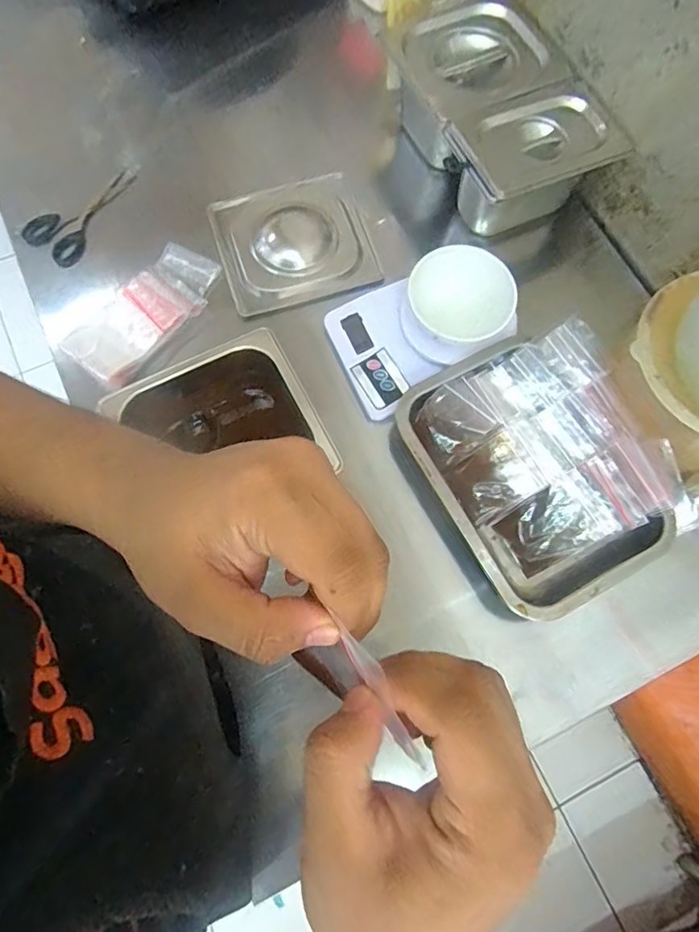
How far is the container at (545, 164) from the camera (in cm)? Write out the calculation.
Edge pixels: (457, 209), (629, 139)
Actual size across the view ≈ 21.6 cm
Size in pixels = √((629 − 457)² + (209 − 139)²) = 186 px
Focal length ≈ 530 px
Depth = focal length × actual size ÷ size in pixels = 530 × 21.6 ÷ 186 = 61.5 cm
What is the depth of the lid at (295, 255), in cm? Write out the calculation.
Edge pixels: (220, 262), (367, 222)
Actual size across the view ≈ 18.3 cm
Size in pixels = √((367 − 220)² + (262 − 222)²) = 152 px
Depth = focal length × actual size ÷ size in pixels = 530 × 18.3 ÷ 152 = 63.8 cm
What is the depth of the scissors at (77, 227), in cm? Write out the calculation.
Edge pixels: (132, 168), (62, 268)
Actual size across the view ≈ 15.1 cm
Size in pixels = √((132 − 62)² + (268 − 168)²) = 122 px
Depth = focal length × actual size ÷ size in pixels = 530 × 15.1 ÷ 122 = 65.6 cm
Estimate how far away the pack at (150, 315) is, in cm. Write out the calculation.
Edge pixels: (84, 370), (206, 257)
Actual size across the view ≈ 18.8 cm
Size in pixels = √((206 − 84)² + (370 − 257)²) = 166 px
Depth = focal length × actual size ÷ size in pixels = 530 × 18.8 ÷ 166 = 60.0 cm
